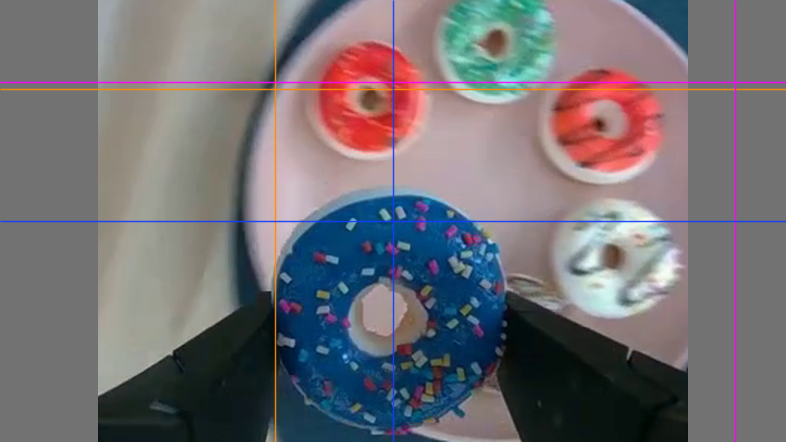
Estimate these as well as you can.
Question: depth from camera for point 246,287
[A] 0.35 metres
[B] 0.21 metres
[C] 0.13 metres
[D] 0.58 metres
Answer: B

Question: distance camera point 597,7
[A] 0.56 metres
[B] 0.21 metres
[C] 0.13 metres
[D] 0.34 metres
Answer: B

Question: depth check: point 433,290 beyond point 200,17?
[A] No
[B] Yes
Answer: A

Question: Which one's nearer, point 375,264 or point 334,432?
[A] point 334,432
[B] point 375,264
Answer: B

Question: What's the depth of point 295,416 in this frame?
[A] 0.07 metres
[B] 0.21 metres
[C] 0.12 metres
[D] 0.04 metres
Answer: B

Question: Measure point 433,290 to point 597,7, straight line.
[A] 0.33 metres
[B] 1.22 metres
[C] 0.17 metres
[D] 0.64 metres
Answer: C

